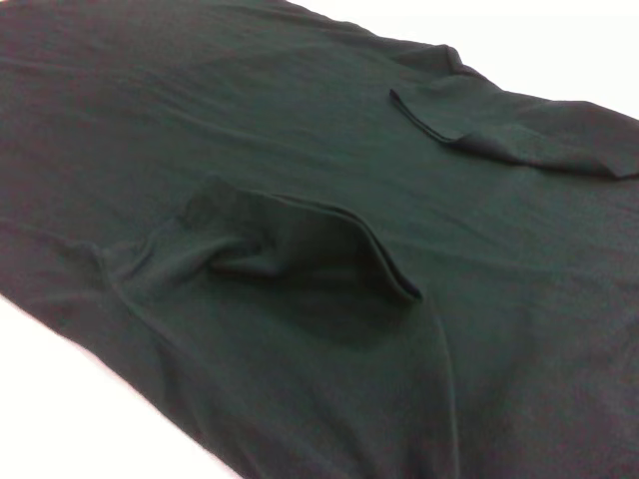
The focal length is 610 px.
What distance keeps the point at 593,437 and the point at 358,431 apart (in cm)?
10.0

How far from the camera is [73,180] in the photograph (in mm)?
387

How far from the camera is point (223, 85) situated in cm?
52.4

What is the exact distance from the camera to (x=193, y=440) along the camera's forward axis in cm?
24.7

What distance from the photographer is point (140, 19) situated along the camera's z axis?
2.082 feet

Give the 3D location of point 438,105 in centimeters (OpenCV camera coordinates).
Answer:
(10.8, -11.8, 52.3)

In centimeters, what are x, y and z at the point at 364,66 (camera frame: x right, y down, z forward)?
(5.0, -17.1, 58.9)

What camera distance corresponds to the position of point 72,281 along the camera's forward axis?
12.33 inches

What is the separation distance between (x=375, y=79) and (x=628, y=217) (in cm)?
25.7

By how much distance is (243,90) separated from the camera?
0.518 m

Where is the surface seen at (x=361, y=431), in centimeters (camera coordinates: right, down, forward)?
(2.0, 7.8, 25.3)

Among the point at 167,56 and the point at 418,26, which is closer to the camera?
the point at 167,56

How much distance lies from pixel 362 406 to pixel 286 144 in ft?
0.788

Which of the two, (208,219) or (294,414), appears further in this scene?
(208,219)

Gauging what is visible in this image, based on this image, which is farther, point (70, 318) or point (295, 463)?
point (70, 318)

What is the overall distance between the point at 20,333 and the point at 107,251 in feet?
0.216

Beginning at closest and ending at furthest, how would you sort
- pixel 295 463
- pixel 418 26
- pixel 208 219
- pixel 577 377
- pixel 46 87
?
pixel 295 463
pixel 577 377
pixel 208 219
pixel 46 87
pixel 418 26

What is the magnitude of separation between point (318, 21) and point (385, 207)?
1.210 ft

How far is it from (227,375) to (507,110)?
0.366 m

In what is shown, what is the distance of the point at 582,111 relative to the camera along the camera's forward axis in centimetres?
50.9

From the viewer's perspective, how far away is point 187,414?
25.5 cm

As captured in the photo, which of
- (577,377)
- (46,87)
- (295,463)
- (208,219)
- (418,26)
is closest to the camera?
(295,463)

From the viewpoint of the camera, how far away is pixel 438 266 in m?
0.346
